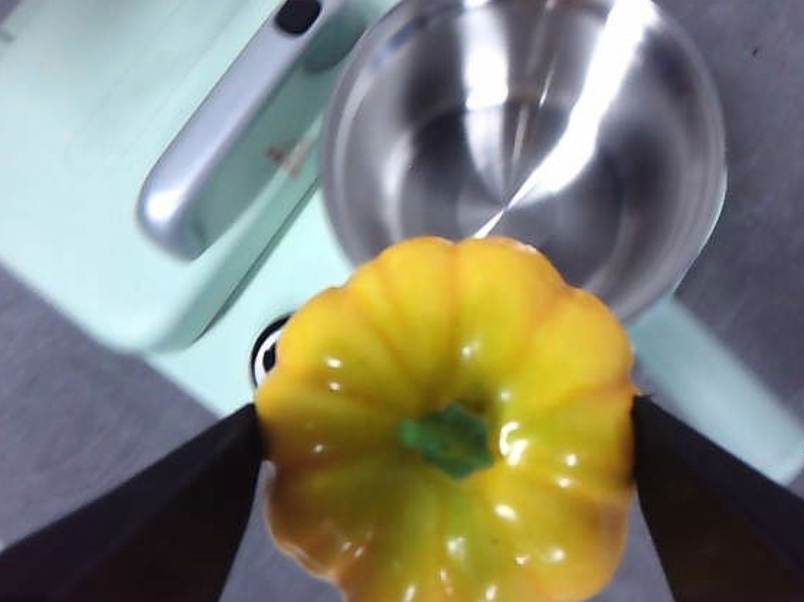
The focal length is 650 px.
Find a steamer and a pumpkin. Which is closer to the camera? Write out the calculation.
Steamer: pixel (526, 126), depth: about 32.7 cm
Pumpkin: pixel (447, 421), depth: about 10.6 cm
Comparison: 10.6 < 32.7
Answer: pumpkin
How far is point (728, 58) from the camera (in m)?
0.405
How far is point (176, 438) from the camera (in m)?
0.380
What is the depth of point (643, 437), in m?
0.110
